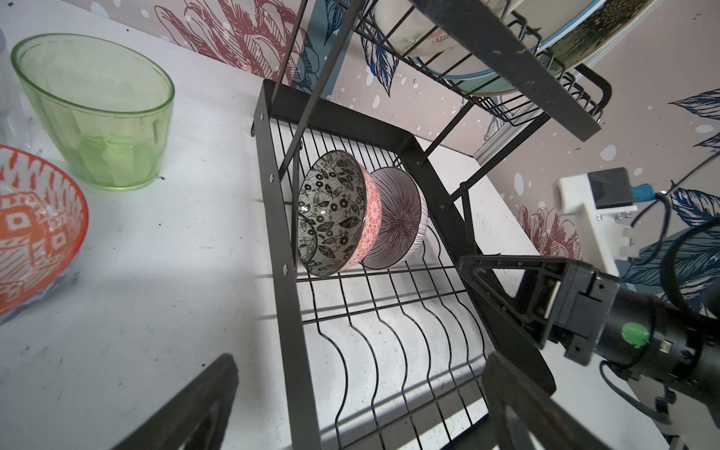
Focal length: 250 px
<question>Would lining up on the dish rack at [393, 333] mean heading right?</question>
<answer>Yep</answer>
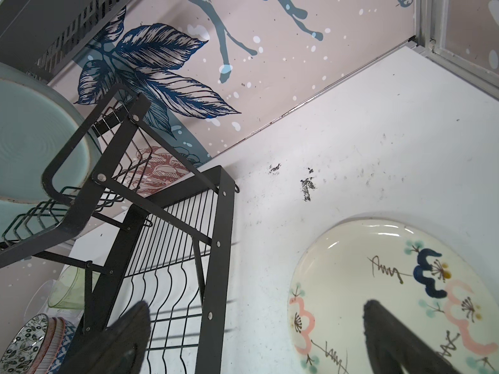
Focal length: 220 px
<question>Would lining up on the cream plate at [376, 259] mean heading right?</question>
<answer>Yep</answer>
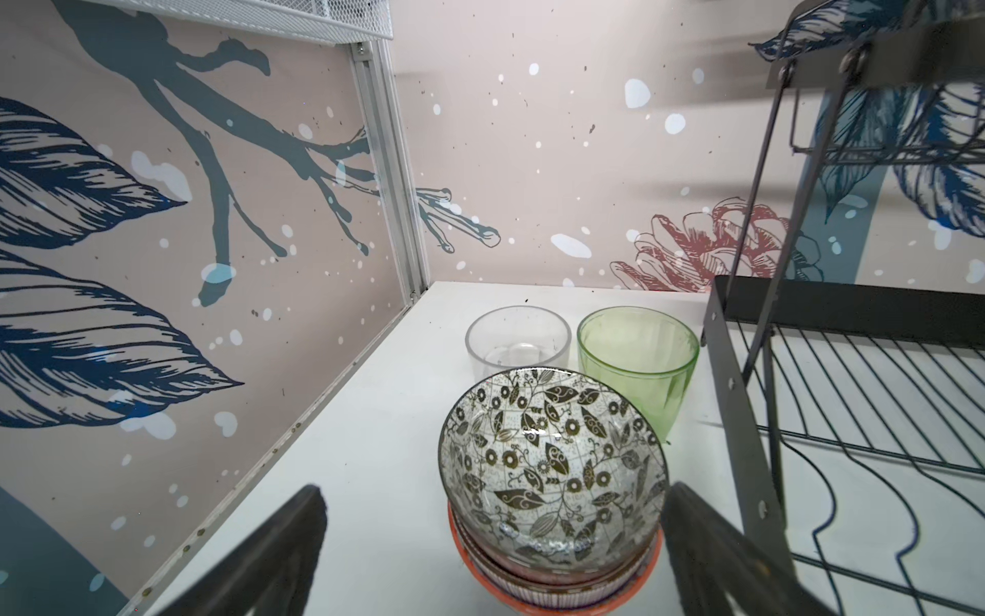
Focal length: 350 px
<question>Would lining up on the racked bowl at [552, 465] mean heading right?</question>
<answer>Yep</answer>
